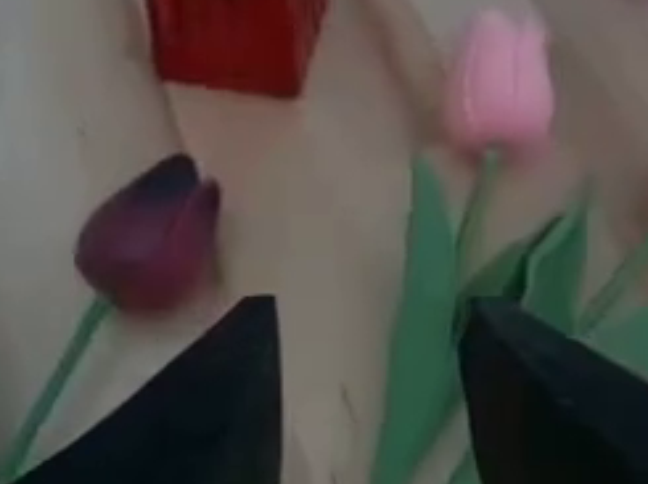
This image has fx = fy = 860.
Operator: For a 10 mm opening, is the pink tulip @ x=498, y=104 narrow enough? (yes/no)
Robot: No
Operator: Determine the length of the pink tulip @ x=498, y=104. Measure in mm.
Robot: close to 45 mm
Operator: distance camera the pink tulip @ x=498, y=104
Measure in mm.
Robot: Looks like 262 mm.
